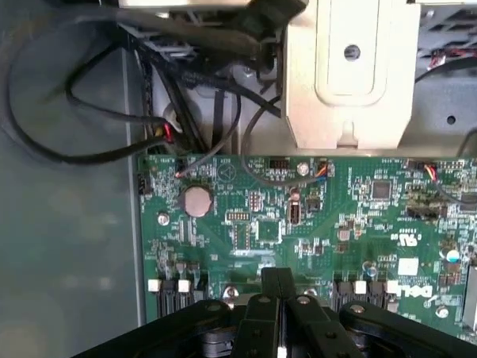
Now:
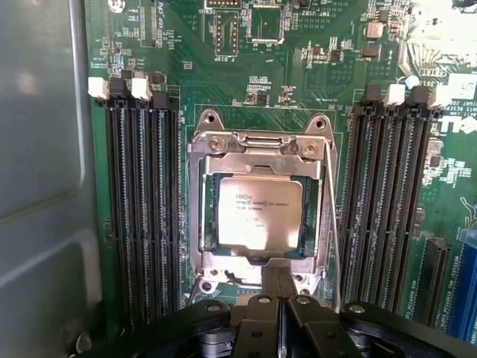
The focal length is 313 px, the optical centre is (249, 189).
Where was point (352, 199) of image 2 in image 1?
hidden
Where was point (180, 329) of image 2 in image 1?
on the gripper
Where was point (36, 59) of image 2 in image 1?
[117, 282]
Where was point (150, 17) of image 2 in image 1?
[187, 227]
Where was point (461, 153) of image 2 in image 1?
[412, 310]
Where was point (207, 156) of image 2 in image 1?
hidden
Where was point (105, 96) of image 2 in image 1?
[159, 290]
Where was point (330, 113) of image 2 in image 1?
[317, 286]
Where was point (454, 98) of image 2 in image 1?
[403, 275]
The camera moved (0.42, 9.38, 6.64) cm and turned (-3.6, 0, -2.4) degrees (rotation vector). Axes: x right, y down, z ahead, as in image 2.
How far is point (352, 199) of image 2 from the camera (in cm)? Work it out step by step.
In image 1: hidden, so can't triangulate
Depth ≈ 16.1 cm
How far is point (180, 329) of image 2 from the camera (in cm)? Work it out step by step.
In image 1: it moves with the camera, so can't triangulate
Depth ≈ 9.0 cm
